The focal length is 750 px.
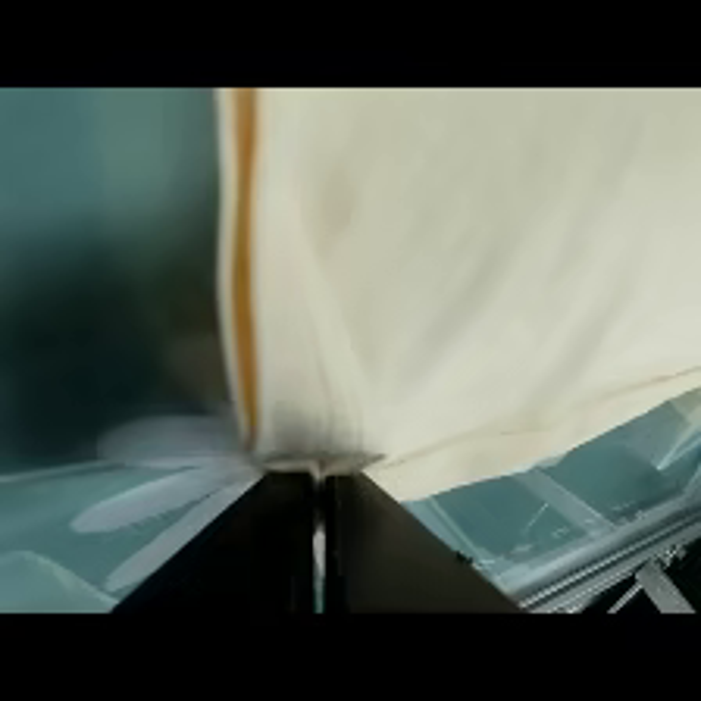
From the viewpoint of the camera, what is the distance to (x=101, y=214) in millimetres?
108

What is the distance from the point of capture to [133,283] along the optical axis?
0.119 metres

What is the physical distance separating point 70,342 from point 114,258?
0.64 inches

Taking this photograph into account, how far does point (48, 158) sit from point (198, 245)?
1.10 inches

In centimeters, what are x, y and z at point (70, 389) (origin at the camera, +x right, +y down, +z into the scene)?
(-4.3, 0.5, 12.6)

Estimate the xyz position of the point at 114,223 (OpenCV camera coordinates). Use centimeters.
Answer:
(-3.1, -2.0, 11.0)

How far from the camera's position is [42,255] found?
0.354 ft

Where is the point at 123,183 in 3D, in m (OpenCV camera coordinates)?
(-0.029, -0.026, 0.107)

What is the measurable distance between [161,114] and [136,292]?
1.16 inches

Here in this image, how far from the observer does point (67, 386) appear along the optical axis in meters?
0.125

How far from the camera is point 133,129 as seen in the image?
0.103 m

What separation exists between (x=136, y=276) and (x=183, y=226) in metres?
0.011

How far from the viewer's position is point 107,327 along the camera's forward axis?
12.2 cm

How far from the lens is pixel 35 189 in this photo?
0.101 m

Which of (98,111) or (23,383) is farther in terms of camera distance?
(23,383)

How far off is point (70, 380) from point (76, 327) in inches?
0.43

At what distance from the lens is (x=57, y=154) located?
100 millimetres

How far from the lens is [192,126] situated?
0.107m
